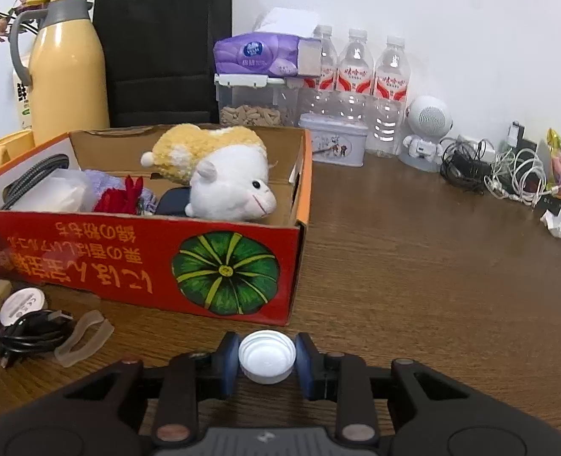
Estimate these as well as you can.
Looking through the camera, the surface at [274, 150] is about 14.0 inches away.
Looking through the camera, the white bottle cap seen at [266, 356] is about 5.2 inches away.
Looking through the camera, the surface at [425, 61] is about 18.8 inches away.
Looking through the camera, the surface at [32, 214] is about 6.0 inches away.
